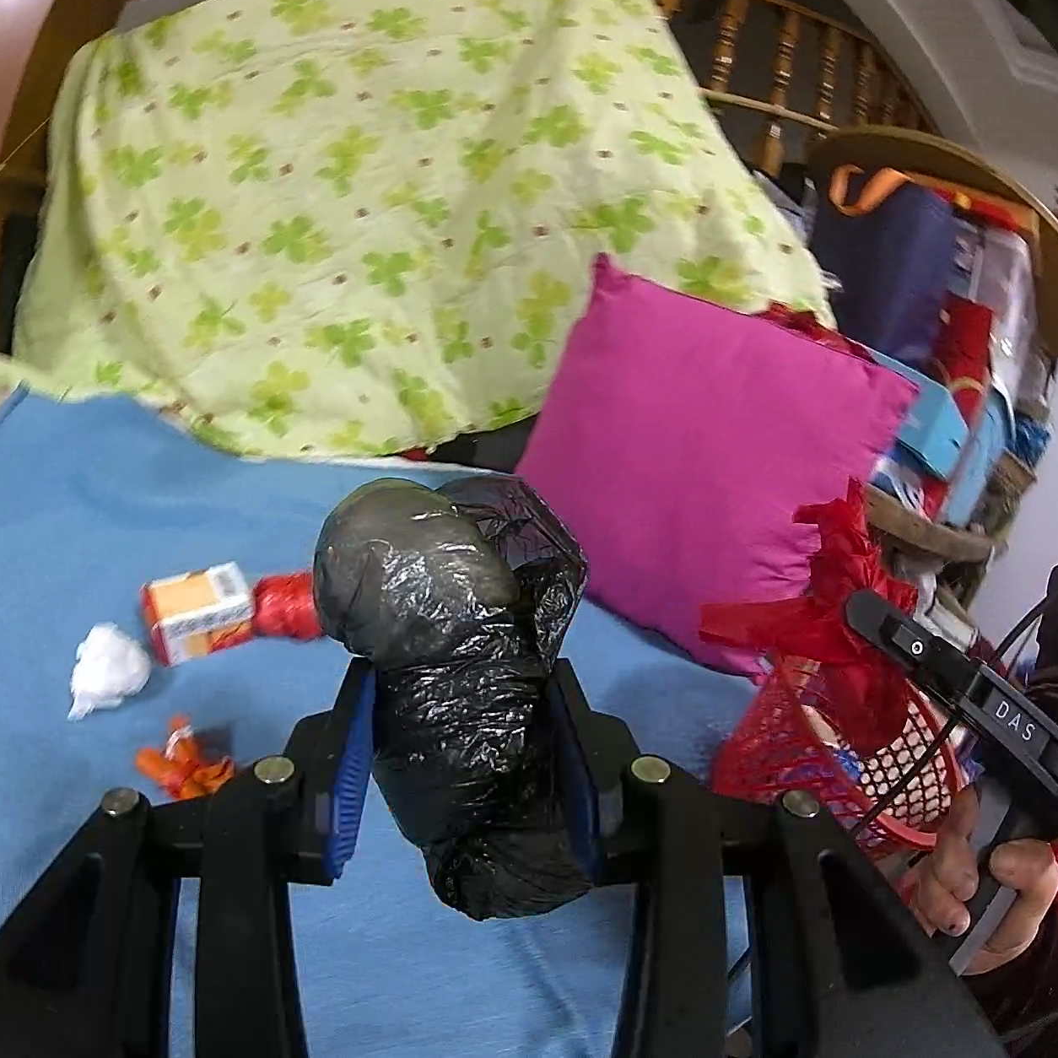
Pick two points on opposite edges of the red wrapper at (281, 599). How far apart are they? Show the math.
Real size ≈ 5.1 cm
Endpoints: (277, 576), (288, 638)
Size in the image = √((288 - 277)² + (638 - 576)²) = 63 px
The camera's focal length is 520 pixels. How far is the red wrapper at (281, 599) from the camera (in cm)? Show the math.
Distance from the camera = focal length × real size / size in the image = 520 × 5.1 / 63 = 42.1 cm
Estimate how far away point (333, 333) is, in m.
0.877
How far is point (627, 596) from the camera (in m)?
0.528
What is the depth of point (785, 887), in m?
0.049
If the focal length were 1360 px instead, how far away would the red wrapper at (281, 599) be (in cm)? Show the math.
Distance from the camera = focal length × real size / size in the image = 1360 × 5.1 / 63 = 110.1 cm
